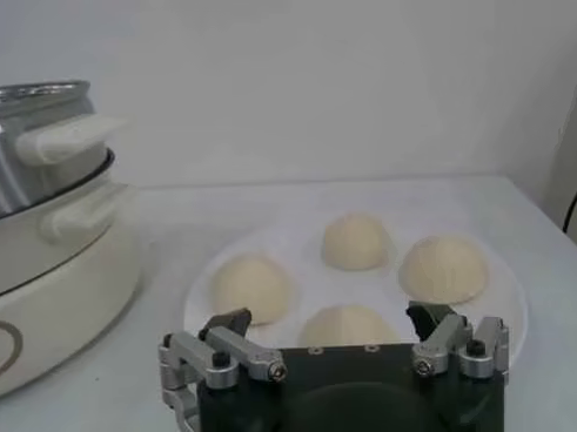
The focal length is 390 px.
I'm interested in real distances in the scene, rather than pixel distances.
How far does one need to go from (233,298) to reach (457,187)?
42.6cm

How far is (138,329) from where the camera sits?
0.38 meters

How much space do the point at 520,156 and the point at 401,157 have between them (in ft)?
0.65

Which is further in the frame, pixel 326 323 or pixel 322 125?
pixel 322 125

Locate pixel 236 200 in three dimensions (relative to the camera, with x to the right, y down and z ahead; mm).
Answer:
(-87, -27, 665)

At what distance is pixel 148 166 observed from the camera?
2.424 feet

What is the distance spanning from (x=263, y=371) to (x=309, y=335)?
19.2 centimetres

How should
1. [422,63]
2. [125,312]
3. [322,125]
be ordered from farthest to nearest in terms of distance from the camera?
1. [322,125]
2. [422,63]
3. [125,312]

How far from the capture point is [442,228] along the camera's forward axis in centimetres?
49.7

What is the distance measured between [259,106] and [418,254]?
39.0 centimetres

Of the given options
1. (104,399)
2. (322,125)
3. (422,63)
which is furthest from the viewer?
(322,125)

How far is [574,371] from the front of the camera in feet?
0.91

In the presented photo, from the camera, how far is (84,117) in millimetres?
342

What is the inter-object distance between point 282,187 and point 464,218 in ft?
1.03

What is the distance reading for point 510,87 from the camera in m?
0.58

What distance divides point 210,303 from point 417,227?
0.944 feet

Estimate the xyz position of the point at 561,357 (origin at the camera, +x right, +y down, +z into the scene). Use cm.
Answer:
(21.6, 11.2, 28.9)

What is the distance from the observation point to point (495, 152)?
24.93 inches

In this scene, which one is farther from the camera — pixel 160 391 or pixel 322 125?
pixel 322 125

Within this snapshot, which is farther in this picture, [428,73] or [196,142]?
[196,142]

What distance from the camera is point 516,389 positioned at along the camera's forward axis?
268 mm

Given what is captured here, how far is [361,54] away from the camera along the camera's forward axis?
1.949ft

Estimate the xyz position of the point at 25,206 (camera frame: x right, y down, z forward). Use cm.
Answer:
(-20.0, -0.7, 30.4)
